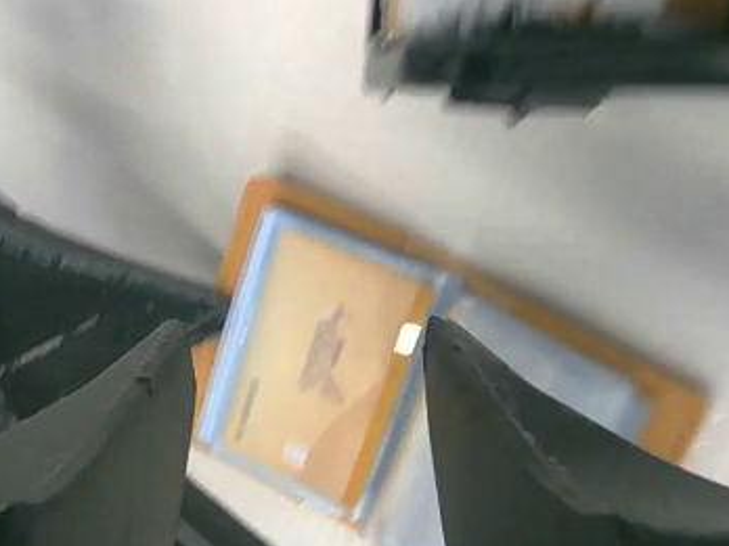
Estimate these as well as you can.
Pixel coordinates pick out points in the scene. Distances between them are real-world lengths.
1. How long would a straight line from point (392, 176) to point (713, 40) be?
0.127 meters
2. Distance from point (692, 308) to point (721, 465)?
0.044 meters
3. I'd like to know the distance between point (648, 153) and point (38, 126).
0.265 meters
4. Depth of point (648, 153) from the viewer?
0.234 meters
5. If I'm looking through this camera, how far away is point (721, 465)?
0.234 meters
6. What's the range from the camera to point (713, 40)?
0.163 meters
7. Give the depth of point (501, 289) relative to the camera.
0.260 meters
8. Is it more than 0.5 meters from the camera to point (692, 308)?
Nope
